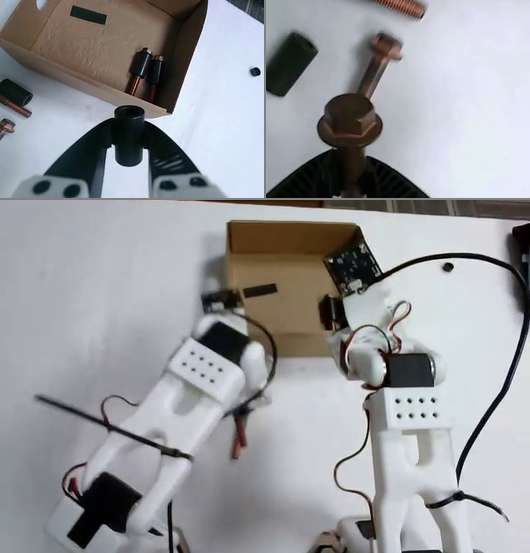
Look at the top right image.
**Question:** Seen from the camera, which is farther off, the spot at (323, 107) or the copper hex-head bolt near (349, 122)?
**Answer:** The spot at (323, 107).

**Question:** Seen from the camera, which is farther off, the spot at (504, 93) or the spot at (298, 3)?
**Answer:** The spot at (504, 93).

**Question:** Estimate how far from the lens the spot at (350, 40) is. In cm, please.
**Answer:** 18.0 centimeters.

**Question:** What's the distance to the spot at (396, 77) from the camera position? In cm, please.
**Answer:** 19.1 centimeters.

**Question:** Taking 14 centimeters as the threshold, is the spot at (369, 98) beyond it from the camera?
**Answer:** Yep.

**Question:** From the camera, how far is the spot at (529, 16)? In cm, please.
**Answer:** 18.9 centimeters.

